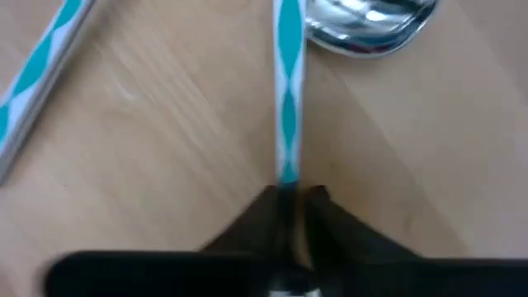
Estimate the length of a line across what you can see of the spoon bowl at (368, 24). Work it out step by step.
Actual size ≈ 3.5 cm
Edges: (306, 28), (421, 28)
Size in the image = 421 - 306 = 115 px
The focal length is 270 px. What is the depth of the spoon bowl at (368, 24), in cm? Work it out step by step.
Distance = focal length · actual size / size in the image = 270 · 3.5 / 115 = 8.2 cm
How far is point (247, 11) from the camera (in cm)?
9.1
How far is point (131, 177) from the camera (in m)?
0.11
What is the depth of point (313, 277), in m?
0.10
